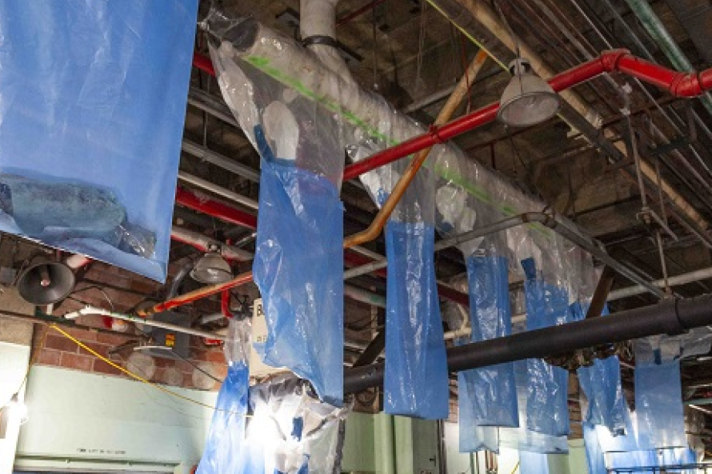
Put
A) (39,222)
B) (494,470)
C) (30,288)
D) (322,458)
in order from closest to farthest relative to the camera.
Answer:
(39,222) < (30,288) < (322,458) < (494,470)

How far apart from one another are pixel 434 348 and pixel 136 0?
6.40 ft

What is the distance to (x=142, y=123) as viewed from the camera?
1446 mm

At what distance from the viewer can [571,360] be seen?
3.63m

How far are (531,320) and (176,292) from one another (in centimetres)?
236

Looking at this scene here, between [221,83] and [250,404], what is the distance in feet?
10.2

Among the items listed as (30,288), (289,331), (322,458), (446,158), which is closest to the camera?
(289,331)

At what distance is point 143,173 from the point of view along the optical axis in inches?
56.0

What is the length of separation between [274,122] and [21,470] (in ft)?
10.2

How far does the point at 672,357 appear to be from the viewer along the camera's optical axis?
243 inches

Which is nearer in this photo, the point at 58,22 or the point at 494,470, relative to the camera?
the point at 58,22

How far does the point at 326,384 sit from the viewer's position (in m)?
2.29

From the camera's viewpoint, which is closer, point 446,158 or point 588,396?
point 446,158

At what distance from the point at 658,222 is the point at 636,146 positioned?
37 cm

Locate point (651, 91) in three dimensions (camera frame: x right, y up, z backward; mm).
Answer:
(1490, 733, -3376)

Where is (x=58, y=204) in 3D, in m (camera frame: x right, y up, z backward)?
(-0.55, 0.06, -1.26)

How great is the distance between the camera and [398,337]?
2839 mm

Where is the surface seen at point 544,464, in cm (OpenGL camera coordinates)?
(169, -204, -598)

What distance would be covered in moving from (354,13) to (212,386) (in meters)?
3.37

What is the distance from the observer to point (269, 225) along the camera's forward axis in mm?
2347

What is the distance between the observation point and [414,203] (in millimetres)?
3117

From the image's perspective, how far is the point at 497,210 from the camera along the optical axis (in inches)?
147

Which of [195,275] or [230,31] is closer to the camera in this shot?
[230,31]
